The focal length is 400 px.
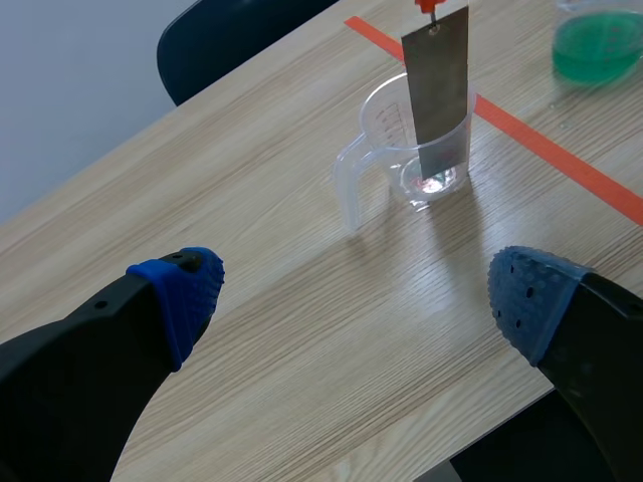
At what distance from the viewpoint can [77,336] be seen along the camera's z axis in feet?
0.22

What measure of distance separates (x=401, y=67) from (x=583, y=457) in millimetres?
480

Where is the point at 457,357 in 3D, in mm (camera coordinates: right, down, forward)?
(99, 81, 293)

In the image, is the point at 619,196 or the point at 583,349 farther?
the point at 619,196

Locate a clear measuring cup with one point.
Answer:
(382,119)

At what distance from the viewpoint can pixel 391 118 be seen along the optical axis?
366 millimetres

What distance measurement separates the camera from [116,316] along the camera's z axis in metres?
0.08

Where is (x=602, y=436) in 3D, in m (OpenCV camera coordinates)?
(0.058, 0.039, 0.081)

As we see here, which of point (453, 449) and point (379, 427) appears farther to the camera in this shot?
point (379, 427)

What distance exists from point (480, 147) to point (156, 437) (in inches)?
15.80

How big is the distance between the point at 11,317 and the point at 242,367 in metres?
0.35

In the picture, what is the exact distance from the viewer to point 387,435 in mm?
284

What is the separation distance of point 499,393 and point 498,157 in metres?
0.21

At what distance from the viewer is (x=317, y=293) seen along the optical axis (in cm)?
36.2

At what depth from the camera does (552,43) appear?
0.42 meters

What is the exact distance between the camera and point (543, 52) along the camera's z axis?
1.360ft

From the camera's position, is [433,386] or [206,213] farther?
[206,213]

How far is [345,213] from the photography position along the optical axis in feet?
1.15
